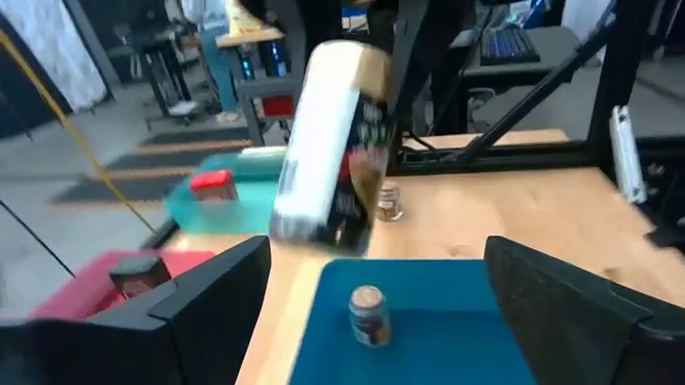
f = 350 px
proximity winner point (218, 330) vs point (354, 243): point (218, 330)
camera depth of point (619, 369): 0.060 meters
range point (180, 319) to point (384, 81): 0.155 meters
sensor-to-point (180, 319) distance: 0.061 meters
